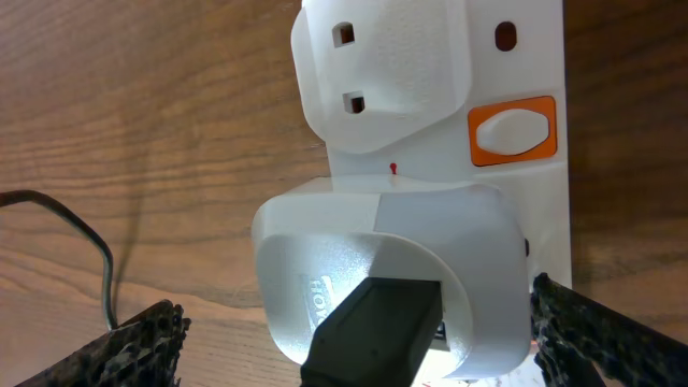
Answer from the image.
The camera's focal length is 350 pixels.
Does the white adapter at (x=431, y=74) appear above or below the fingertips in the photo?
Above
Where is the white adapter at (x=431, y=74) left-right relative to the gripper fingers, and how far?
Right 23 mm
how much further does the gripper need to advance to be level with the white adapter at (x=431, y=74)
20 mm
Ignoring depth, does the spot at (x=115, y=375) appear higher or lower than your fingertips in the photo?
Lower
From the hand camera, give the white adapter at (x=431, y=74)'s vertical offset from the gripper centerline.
Up 62 mm
